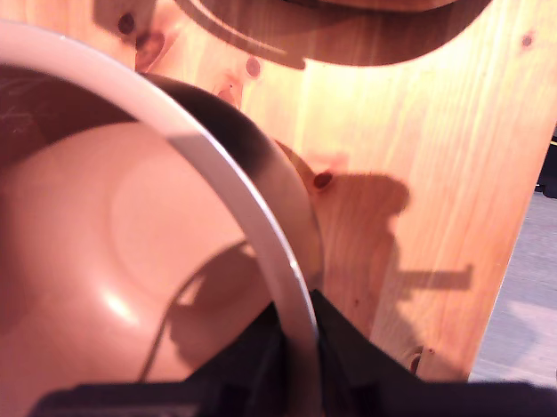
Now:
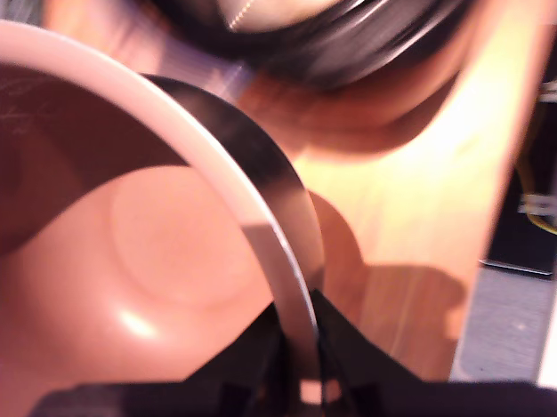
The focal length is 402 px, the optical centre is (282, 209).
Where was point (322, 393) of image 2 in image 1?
moved
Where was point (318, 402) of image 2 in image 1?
moved
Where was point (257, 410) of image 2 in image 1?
on the gripper
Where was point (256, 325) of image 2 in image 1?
on the gripper
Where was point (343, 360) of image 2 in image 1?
on the gripper
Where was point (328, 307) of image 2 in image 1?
on the gripper
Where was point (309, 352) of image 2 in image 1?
on the gripper
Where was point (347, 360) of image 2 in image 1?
on the gripper
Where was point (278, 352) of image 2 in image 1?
on the gripper
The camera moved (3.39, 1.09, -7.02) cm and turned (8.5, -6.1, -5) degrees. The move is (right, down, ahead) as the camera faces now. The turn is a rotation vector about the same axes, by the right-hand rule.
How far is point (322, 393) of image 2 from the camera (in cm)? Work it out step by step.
In image 1: it moved, so can't triangulate
Estimated depth ≈ 10.3 cm
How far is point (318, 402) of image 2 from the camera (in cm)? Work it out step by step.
In image 1: it moved, so can't triangulate
Estimated depth ≈ 10.3 cm
